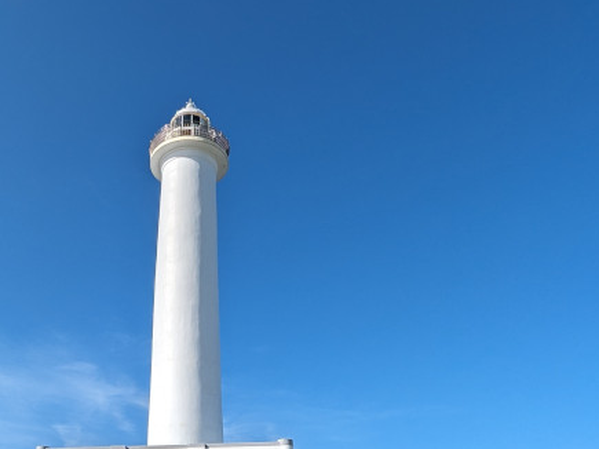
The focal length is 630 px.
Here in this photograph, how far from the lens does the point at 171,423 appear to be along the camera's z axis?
25.6 meters

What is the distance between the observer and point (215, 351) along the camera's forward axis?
2827 centimetres

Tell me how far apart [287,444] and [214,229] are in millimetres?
12300

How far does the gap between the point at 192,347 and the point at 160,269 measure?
15.6 feet

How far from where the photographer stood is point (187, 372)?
26899 millimetres

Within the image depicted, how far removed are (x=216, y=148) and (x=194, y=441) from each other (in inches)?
618

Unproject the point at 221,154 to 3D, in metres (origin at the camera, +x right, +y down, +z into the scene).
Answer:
(-4.50, -3.69, 34.41)

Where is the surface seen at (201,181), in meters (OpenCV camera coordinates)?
(-5.27, -2.18, 32.55)

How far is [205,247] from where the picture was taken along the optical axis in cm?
3069

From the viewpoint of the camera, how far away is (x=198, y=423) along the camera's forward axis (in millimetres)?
25812

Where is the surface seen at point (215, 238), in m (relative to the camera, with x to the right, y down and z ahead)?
(-4.45, 0.80, 31.76)

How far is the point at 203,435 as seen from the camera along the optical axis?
25708mm

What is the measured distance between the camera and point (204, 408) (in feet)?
86.5

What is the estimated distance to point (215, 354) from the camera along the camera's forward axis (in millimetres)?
28180

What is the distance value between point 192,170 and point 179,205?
2.25 meters

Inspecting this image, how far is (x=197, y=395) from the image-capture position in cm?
2648
